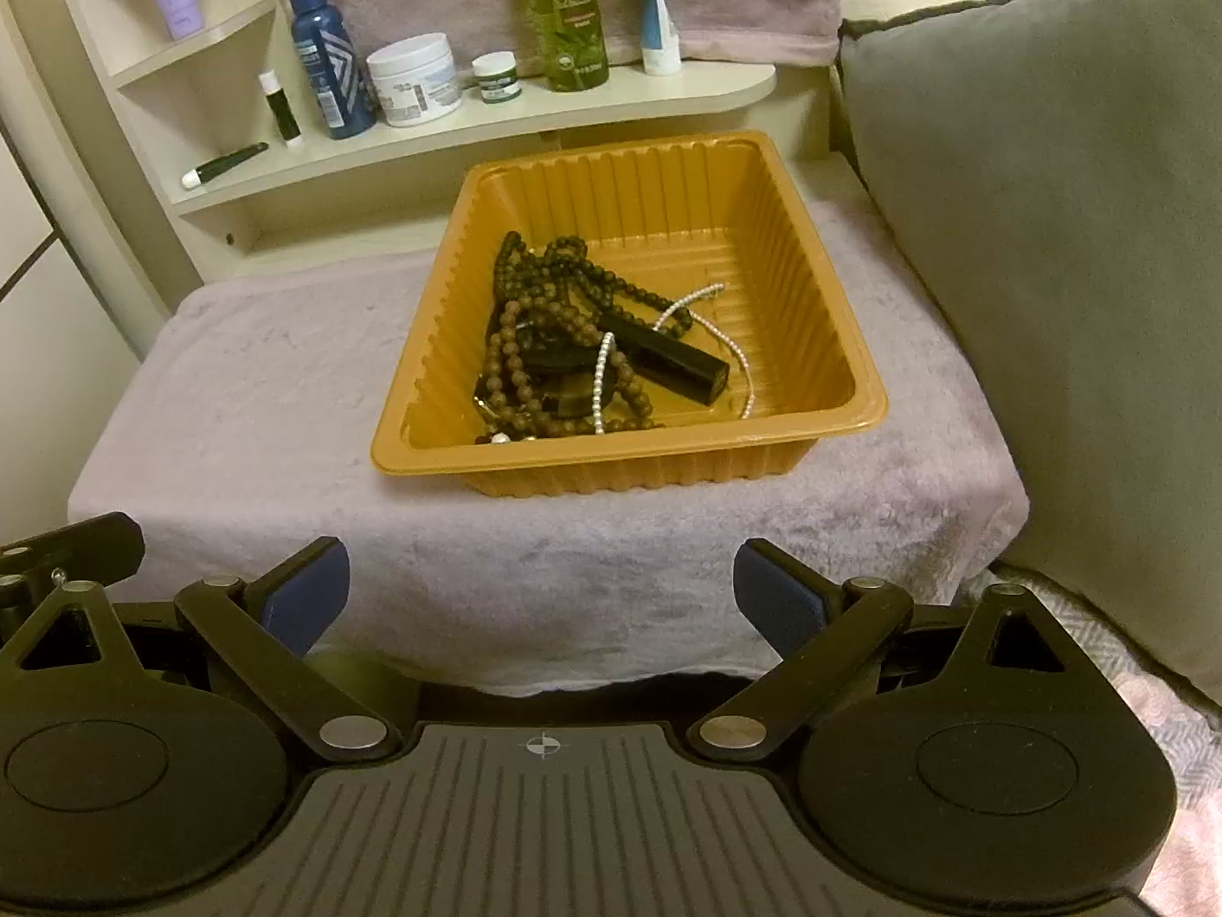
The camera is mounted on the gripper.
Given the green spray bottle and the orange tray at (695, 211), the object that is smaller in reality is the green spray bottle.
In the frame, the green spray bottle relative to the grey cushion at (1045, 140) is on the left.
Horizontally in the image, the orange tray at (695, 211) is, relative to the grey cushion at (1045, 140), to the left.
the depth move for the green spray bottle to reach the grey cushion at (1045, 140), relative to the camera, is closer
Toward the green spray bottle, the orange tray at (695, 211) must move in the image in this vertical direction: up.
